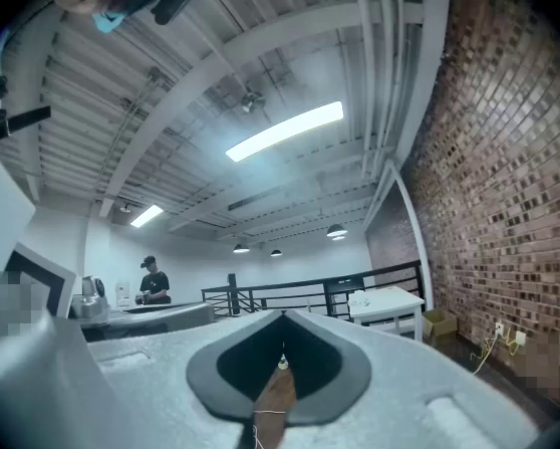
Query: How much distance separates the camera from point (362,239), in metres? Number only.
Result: 6.302
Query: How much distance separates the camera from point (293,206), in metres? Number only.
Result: 4.571
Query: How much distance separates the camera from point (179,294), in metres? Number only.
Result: 3.797
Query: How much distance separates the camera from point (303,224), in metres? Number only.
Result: 6.217
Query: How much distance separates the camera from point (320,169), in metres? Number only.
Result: 2.416
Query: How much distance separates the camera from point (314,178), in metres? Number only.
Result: 3.197
